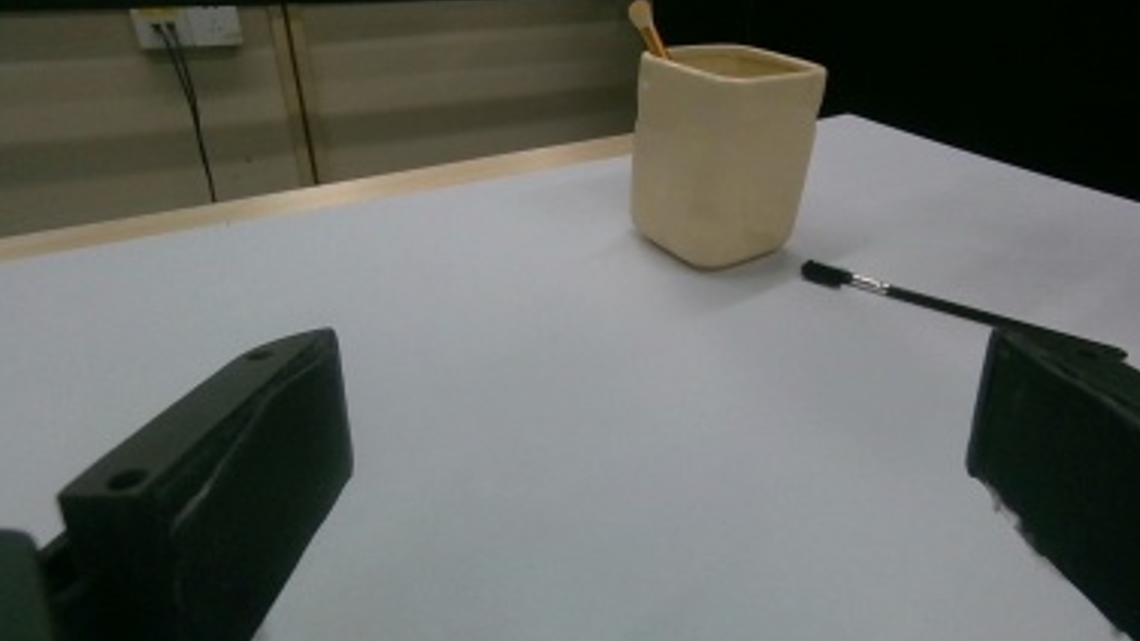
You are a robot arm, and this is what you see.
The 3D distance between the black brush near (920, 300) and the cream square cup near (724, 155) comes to 13.6 centimeters.
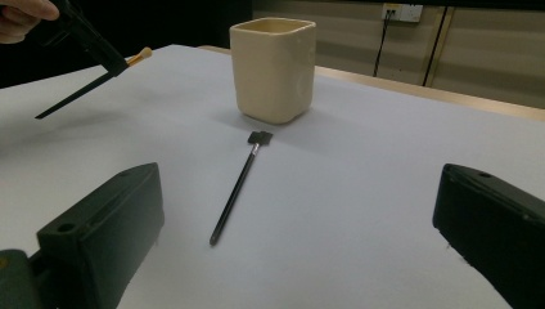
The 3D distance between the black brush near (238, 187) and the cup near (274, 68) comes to 13.6 centimeters.
